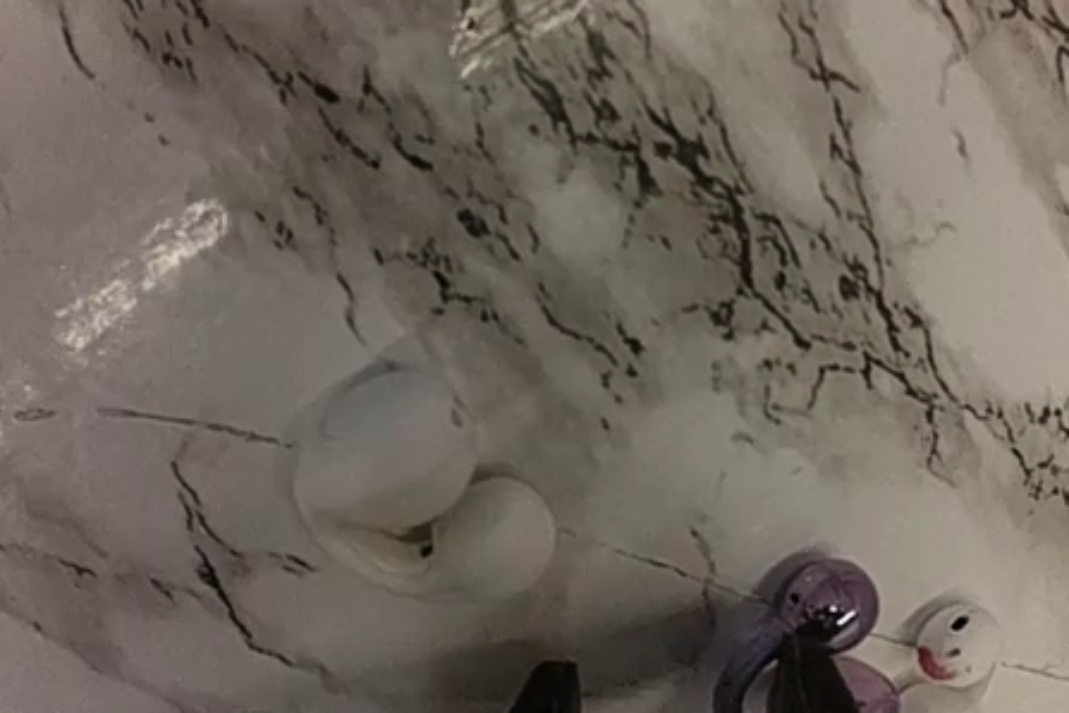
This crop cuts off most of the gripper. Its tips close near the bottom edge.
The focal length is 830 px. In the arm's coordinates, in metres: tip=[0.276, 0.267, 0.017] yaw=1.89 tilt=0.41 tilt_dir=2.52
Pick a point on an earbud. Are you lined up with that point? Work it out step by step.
Earbud: pixel (819, 608)
Where the gripper would land: (635, 668)
Offset right in the picture ≈ 0.026 m
Offset up in the picture ≈ 0.004 m
Picture right, in the arm's axes = (cos(yaw), sin(yaw)) = (cos(1.89), sin(1.89)) = (-0.314, 0.949)
Picture up, in the arm's axes = (-sin(yaw), cos(yaw)) = (-0.949, -0.314)
Move = offset right × picture right + offset up × picture up = 0.026 × (-0.314, 0.949) + 0.004 × (-0.949, -0.314) = (-0.012, 0.023) m
Target = tip + move = (0.276, 0.267) + (-0.012, 0.023) = (0.264, 0.290) m
Distance to move = √((-0.012)² + 0.023²) = 0.026 m
Lined up (within 0.02 m)? 0.026 ≥ 0.02, so no
